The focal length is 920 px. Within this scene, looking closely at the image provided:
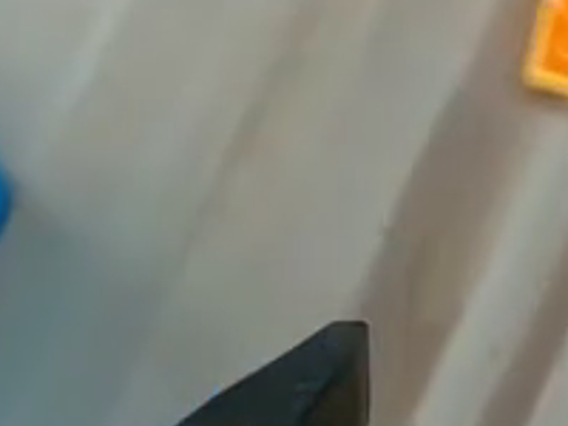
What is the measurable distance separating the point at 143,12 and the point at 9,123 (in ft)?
0.224

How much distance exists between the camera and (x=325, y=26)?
38.9 centimetres

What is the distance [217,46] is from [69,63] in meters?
0.059

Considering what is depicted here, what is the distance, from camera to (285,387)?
0.087 meters

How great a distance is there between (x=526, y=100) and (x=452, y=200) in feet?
0.175

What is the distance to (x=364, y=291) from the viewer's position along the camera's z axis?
37.4 centimetres

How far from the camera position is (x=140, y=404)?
37.5 centimetres

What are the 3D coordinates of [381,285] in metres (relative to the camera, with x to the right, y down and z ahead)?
(0.040, 0.029, 0.373)

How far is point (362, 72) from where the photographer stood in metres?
0.385

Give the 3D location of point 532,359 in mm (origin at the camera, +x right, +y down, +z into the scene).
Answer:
(101, 60, 364)

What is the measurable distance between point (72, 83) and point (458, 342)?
0.187 metres

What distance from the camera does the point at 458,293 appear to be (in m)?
0.370

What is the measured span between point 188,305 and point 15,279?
0.067 meters

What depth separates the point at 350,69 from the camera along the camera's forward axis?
0.386 m

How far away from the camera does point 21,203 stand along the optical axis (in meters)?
0.390

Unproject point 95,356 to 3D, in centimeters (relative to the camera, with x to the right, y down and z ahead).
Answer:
(-7.0, 5.5, 37.9)

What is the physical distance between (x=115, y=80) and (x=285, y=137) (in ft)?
0.235

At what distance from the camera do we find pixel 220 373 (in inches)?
14.74
